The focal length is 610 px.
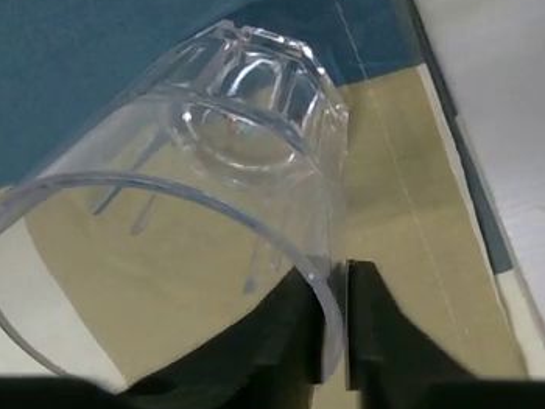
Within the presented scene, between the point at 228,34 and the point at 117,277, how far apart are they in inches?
4.60

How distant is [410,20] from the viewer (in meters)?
0.180

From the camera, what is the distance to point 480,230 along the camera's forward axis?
0.679 ft

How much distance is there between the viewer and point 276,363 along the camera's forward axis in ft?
0.284

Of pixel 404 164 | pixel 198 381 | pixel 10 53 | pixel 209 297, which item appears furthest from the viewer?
pixel 209 297

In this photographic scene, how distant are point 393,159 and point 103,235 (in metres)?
0.120

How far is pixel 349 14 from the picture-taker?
185 millimetres

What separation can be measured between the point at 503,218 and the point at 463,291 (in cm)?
3.3

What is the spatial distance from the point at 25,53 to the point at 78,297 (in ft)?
0.351

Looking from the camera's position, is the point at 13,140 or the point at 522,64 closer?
the point at 522,64

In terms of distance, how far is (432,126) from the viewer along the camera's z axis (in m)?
0.194

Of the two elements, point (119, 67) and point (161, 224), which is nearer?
point (119, 67)

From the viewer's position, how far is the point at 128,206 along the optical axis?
0.239m

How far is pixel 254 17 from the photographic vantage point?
7.64 inches

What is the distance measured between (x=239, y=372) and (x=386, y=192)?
0.137 m

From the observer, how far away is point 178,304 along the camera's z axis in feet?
0.849

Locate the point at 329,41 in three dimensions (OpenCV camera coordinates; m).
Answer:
(0.018, -0.051, 0.190)

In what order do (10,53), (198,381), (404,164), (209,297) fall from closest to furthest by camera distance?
(198,381)
(404,164)
(10,53)
(209,297)

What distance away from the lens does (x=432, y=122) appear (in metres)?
0.193

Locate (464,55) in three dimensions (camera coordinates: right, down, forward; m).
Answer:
(0.059, -0.046, 0.183)

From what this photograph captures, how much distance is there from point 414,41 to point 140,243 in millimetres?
131

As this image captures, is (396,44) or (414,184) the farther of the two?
(414,184)

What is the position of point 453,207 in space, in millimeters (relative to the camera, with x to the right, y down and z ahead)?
(63, 1, 206)
